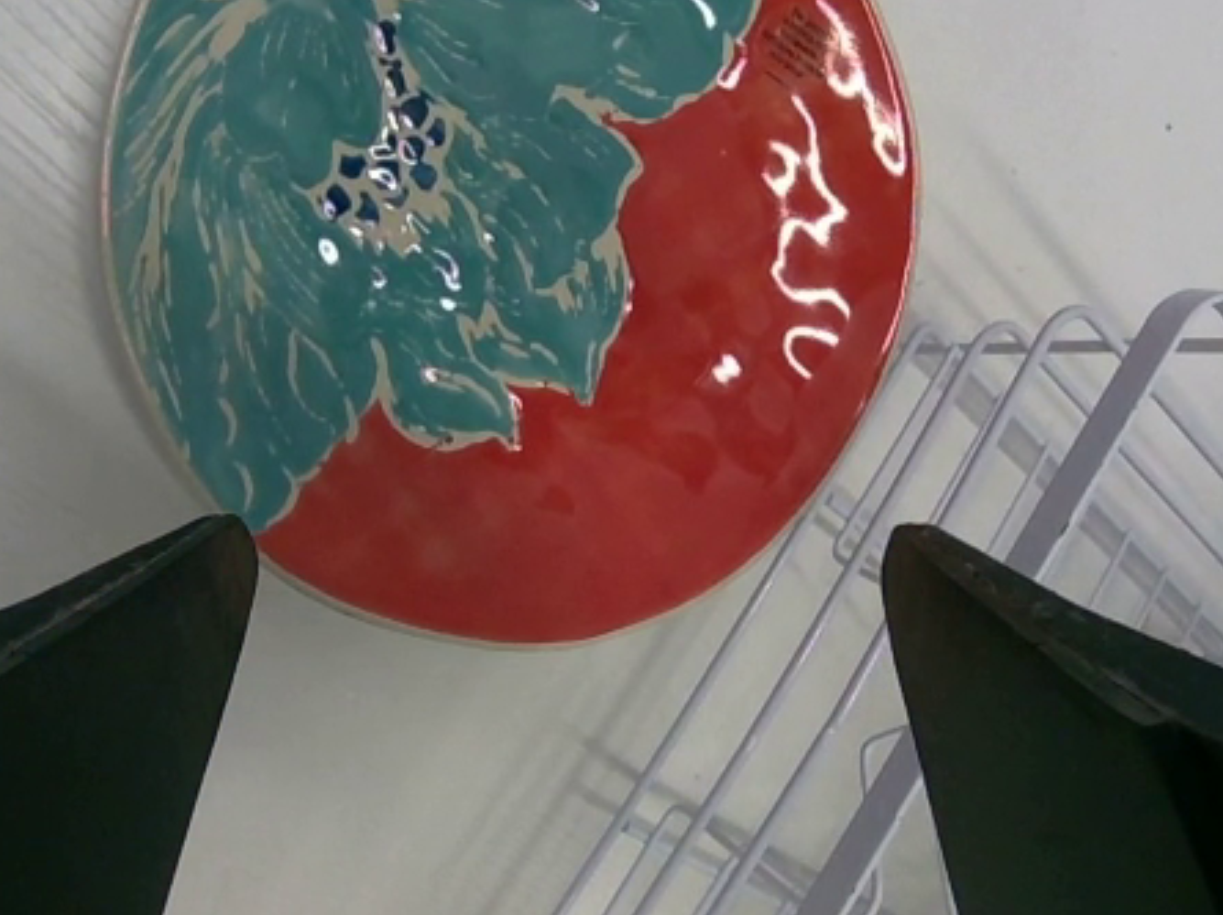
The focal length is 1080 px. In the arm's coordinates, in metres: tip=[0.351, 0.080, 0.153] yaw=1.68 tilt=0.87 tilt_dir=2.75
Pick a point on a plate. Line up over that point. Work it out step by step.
Plate: pixel (512, 157)
Where the gripper would land: (334, 419)
Gap right in the image ≈ 0.047 m
Gap up in the image ≈ 0.062 m
Image right, in the arm's axes = (cos(yaw), sin(yaw)) = (cos(1.68), sin(1.68)) = (-0.109, 0.994)
Image up, in the arm's axes = (-sin(yaw), cos(yaw)) = (-0.994, -0.109)
Move = gap right × image right + gap up × image up = 0.047 × (-0.109, 0.994) + 0.062 × (-0.994, -0.109) = (-0.067, 0.040) m
Target = tip + move = (0.351, 0.080) + (-0.067, 0.040) = (0.284, 0.120) m
Length of the move = √((-0.067)² + 0.040²) = 0.078 m
Lined up before the move (within 0.02 m)? 0.078 ≥ 0.02, so no
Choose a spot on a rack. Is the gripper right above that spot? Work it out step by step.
Rack: pixel (757, 908)
Where the gripper would land: (334, 419)
Gap right in the image ≈ 0.139 m
Gap up in the image ≈ -0.179 m
Image right, in the arm's axes = (cos(yaw), sin(yaw)) = (cos(1.68), sin(1.68)) = (-0.109, 0.994)
Image up, in the arm's axes = (-sin(yaw), cos(yaw)) = (-0.994, -0.109)
Move = gap right × image right + gap up × image up = 0.139 × (-0.109, 0.994) + (-0.179) × (-0.994, -0.109) = (0.163, 0.158) m
Target = tip + move = (0.351, 0.080) + (0.163, 0.158) = (0.514, 0.238) m
Length of the move = √(0.163² + 0.158²) = 0.227 m
Lined up (within 0.02 m)? 0.227 ≥ 0.02, so no
